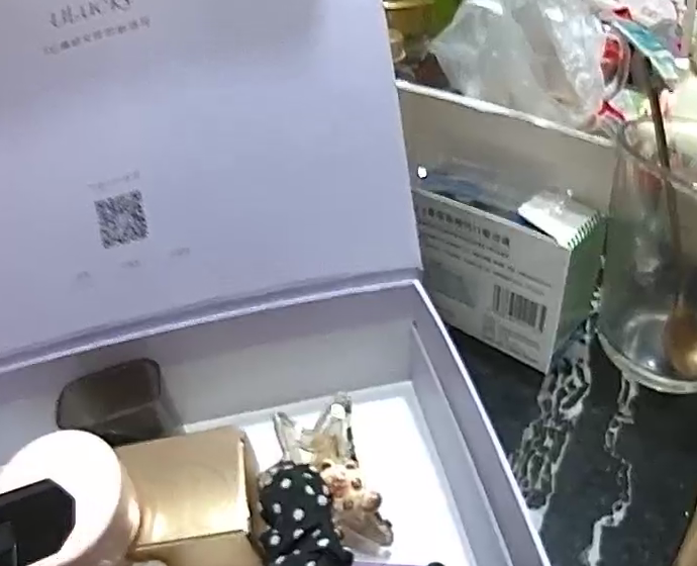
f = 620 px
The camera sees the white carton near (498, 266) at a depth of 26.7 cm.
The camera sees the gold case near (195, 498) at a depth of 18.9 cm.
The distance between the camera and the spoon near (691, 346) comes out to 24.6 cm.
The small hair clip near (336, 458) appears at a camera distance of 20.7 cm.
From the lens, the spot at (239, 304) is about 23.9 cm away.
Given the pink round compact near (100, 491) and the dark grey cap near (114, 397), the farther one from the lens is the dark grey cap.
